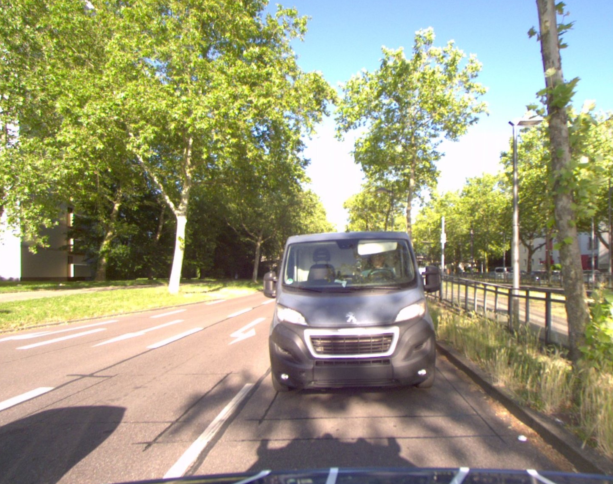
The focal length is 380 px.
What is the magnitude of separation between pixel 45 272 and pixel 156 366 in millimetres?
39822

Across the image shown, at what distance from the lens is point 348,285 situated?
6.24 metres

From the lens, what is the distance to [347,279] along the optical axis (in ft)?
20.7

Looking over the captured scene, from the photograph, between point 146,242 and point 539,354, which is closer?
point 539,354

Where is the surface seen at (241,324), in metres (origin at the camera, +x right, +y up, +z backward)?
(-2.18, -2.80, -13.00)

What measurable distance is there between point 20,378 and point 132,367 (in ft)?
5.71

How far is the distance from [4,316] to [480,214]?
133 feet

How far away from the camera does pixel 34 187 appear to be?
1689 cm

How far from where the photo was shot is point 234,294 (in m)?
28.5

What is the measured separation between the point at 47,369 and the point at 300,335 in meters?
5.83

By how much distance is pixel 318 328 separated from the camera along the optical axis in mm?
4255

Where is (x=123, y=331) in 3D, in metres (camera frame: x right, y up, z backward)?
(-5.64, -2.80, -12.18)

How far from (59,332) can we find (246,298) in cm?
1349

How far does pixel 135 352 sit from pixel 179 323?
495 cm

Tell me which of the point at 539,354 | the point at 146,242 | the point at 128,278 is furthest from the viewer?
the point at 146,242

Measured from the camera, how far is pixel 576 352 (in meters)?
3.83

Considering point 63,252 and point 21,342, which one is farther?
point 63,252

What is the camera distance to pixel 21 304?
15549mm

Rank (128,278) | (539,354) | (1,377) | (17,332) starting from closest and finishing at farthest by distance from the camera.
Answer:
(539,354) < (1,377) < (17,332) < (128,278)

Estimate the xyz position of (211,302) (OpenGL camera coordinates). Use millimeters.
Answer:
(-5410, -3540, -22344)

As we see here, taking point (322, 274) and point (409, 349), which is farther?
point (322, 274)

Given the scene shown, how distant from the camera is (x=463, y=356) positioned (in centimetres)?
626

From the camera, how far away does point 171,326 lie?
42.0ft
